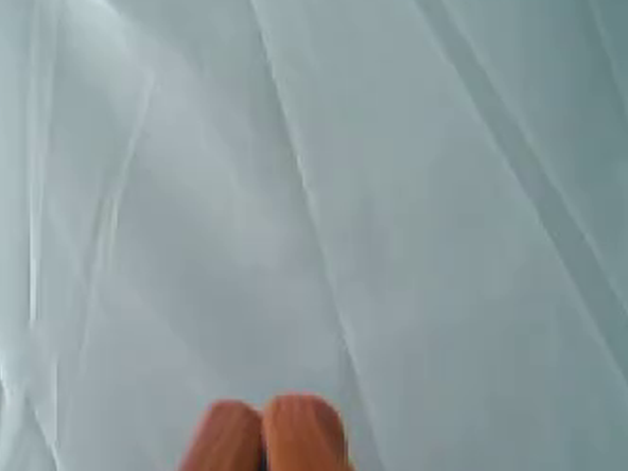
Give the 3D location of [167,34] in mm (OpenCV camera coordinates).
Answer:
(-124, -169, 777)

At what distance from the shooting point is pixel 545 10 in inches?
29.53

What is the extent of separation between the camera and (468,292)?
73.2 cm

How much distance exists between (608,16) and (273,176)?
0.958ft

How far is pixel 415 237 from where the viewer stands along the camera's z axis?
2.428 feet

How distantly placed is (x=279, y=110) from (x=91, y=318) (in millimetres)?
230

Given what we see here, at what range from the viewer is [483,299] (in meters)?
0.73

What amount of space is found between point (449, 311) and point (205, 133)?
0.24 meters

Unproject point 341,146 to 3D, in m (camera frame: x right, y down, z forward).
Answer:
(0.022, -0.072, 0.752)

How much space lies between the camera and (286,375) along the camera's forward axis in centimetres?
73.8

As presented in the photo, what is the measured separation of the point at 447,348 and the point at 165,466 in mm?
241

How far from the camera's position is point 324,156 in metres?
0.75

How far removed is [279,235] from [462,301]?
0.15 metres

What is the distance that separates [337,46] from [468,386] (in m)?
0.29

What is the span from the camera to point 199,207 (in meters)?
0.76

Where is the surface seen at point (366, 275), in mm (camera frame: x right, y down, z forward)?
(41, 31, 740)

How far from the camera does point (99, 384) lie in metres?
0.75

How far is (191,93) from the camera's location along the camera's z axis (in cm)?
76.9
